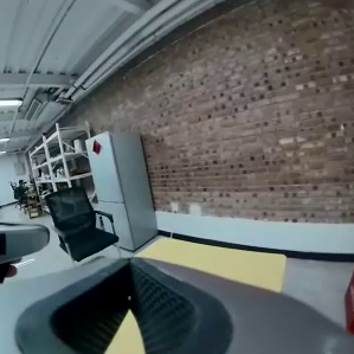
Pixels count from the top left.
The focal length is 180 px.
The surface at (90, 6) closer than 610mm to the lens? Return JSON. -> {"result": false}
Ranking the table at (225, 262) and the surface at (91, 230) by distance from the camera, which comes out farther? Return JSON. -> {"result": "surface at (91, 230)"}
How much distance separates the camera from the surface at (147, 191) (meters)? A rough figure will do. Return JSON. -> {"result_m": 2.33}
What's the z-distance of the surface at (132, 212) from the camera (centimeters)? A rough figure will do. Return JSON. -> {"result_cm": 205}
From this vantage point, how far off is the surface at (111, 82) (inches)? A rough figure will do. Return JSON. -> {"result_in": 93}
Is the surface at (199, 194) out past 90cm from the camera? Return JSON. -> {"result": true}
